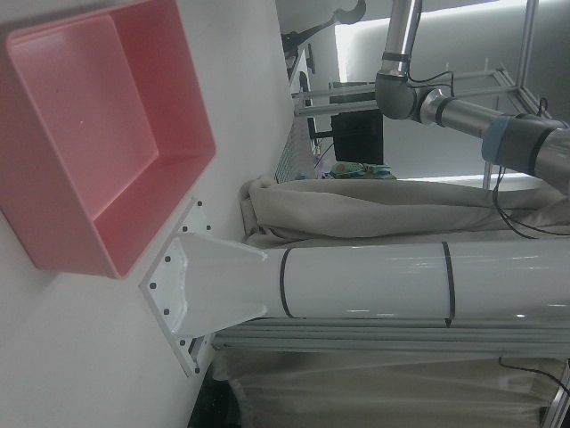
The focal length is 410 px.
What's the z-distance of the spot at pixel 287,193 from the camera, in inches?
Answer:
40.5 in
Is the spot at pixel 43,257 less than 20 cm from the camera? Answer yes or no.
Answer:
No
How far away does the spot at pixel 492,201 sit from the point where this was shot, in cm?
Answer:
103.2 cm
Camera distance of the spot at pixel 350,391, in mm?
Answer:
1437 mm
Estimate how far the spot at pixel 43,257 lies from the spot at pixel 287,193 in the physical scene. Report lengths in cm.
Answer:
66.5 cm
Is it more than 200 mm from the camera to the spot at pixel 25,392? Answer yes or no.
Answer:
Yes
